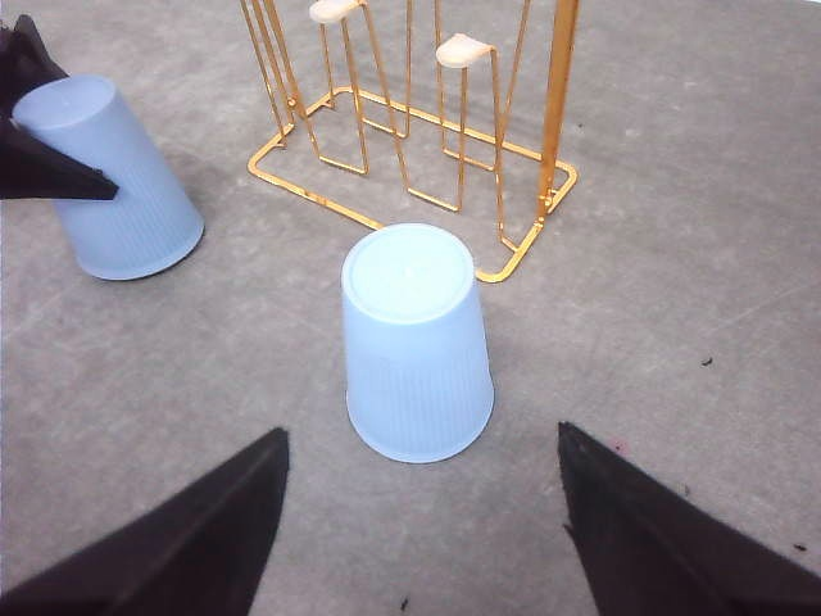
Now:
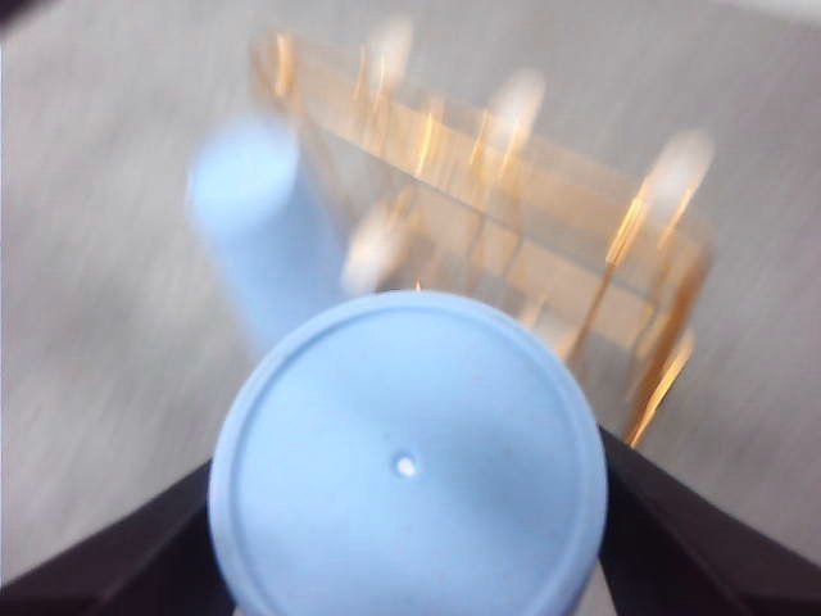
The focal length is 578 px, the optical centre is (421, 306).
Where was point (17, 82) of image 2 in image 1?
out of view
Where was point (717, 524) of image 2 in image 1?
on the gripper
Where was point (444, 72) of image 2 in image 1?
out of view
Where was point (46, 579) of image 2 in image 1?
on the gripper
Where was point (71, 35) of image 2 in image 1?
out of view
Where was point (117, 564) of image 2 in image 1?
on the gripper
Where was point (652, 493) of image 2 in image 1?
on the gripper
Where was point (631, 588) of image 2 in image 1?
on the gripper
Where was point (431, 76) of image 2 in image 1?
out of view
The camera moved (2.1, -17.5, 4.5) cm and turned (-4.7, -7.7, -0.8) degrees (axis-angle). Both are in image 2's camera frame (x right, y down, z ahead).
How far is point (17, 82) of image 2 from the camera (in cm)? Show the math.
Same point in image 1: out of view, so can't triangulate
Depth by eye: about 66.7 cm
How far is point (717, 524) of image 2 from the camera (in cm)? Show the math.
Same point in image 1: it moves with the camera, so can't triangulate
Depth by eye: about 8.4 cm
